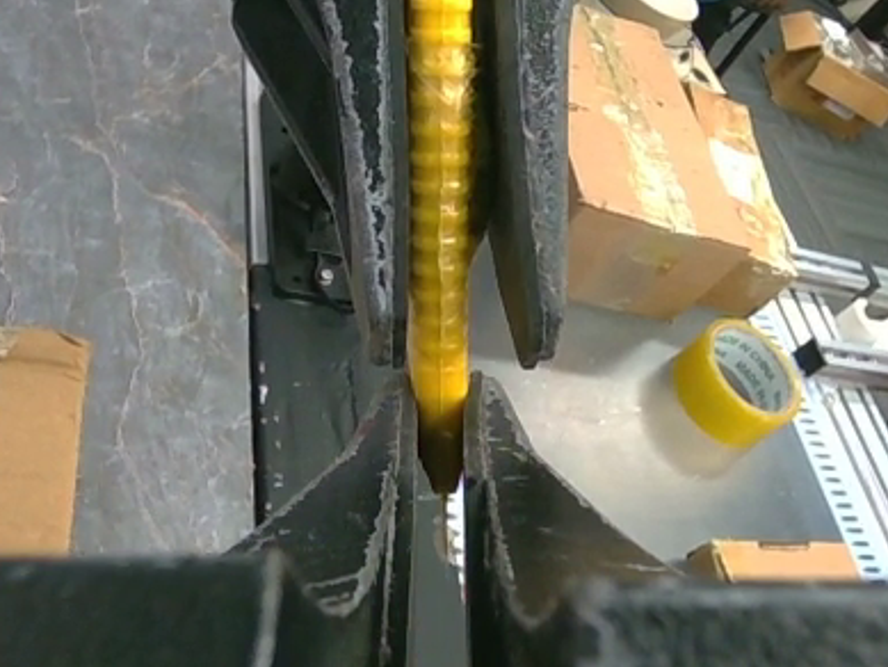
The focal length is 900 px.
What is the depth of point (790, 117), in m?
3.322
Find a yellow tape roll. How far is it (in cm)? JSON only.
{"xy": [738, 384], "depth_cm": 71.2}
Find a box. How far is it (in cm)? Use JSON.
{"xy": [656, 234], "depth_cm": 66.1}
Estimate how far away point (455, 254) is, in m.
0.121
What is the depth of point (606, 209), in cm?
63.0
